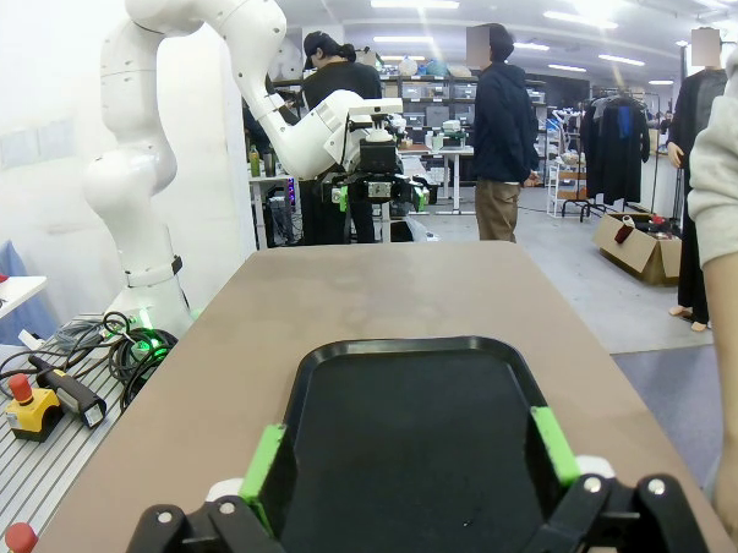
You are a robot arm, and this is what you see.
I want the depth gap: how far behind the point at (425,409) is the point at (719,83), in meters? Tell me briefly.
Approximately 1.11 m.

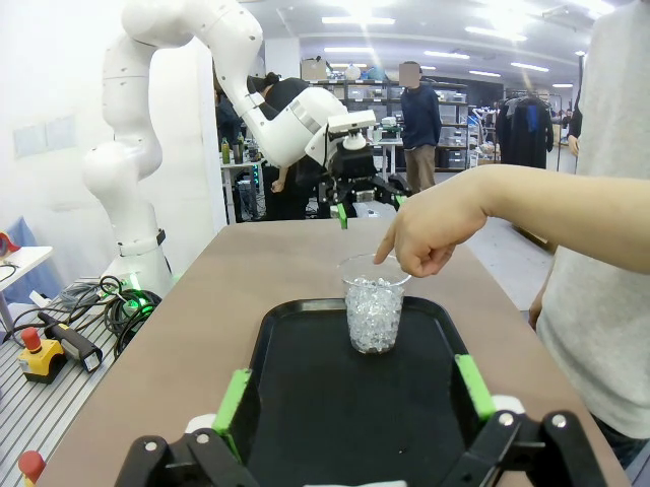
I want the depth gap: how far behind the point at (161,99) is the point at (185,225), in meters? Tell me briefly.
Approximately 0.27 m.

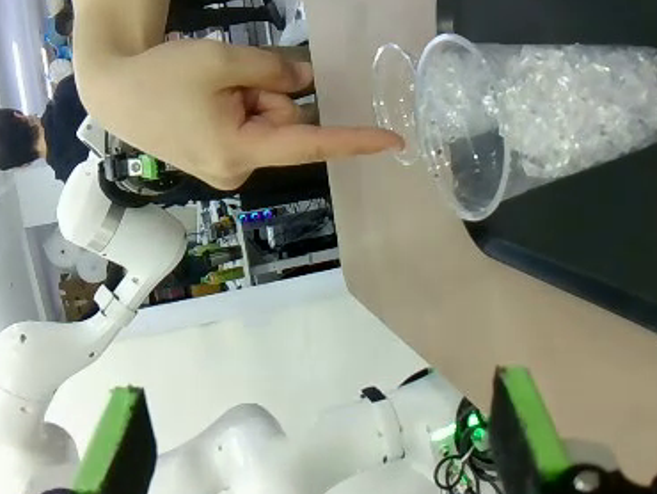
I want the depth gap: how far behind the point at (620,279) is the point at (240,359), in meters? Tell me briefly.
Approximately 1.43 m.

